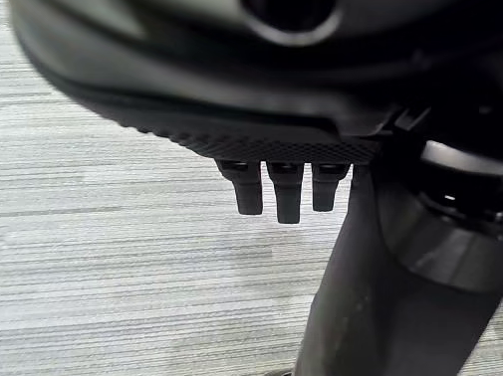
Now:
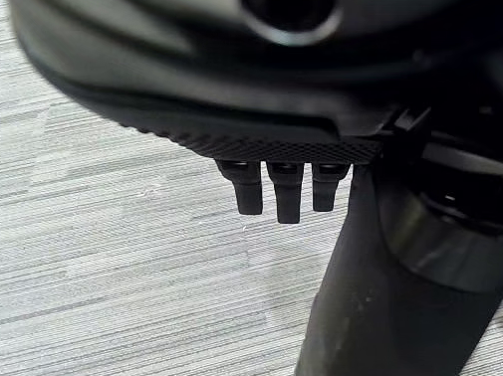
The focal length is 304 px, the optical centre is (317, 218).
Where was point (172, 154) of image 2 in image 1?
hidden
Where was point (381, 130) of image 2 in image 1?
on the gripper
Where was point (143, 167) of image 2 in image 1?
hidden
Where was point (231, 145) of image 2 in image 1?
on the gripper
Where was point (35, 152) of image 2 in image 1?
hidden
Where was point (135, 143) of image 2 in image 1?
hidden
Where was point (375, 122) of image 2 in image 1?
on the gripper
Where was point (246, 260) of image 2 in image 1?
hidden
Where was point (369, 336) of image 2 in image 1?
on the gripper
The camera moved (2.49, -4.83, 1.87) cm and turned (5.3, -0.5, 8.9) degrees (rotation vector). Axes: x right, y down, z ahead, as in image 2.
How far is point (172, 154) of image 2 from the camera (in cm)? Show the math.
Same point in image 1: hidden, so can't triangulate
Depth ≈ 70.9 cm
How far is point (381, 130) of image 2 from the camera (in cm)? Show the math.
Same point in image 1: it moves with the camera, so can't triangulate
Depth ≈ 6.2 cm
